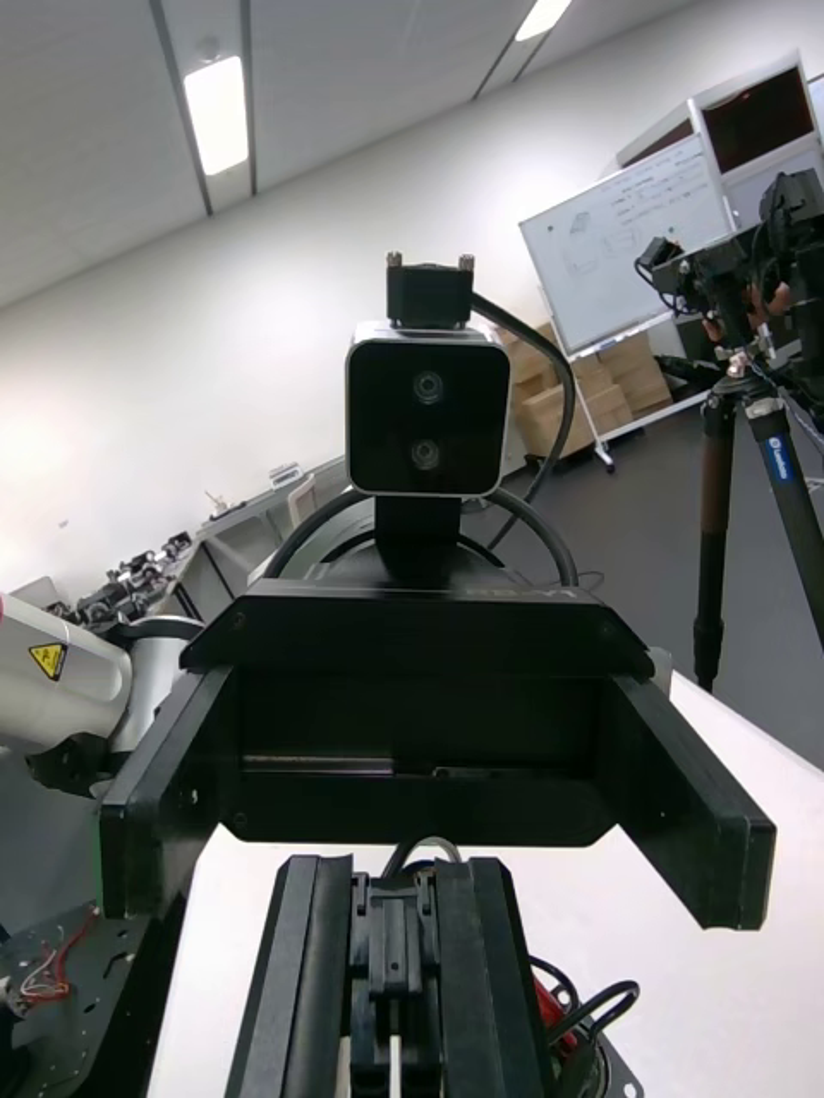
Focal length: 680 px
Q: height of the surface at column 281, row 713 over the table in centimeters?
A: 46.0 cm
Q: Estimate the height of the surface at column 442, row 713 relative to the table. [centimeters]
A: 44.4 cm
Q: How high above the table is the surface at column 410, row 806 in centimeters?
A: 42.8 cm
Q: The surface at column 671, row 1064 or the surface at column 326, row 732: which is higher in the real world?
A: the surface at column 326, row 732
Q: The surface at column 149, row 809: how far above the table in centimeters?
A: 47.9 cm
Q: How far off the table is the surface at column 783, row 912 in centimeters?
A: 0.0 cm
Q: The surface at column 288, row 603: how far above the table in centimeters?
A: 48.4 cm
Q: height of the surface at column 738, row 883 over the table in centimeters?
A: 42.8 cm
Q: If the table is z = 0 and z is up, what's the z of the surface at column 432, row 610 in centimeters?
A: 46.9 cm
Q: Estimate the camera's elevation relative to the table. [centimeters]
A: 52.6 cm
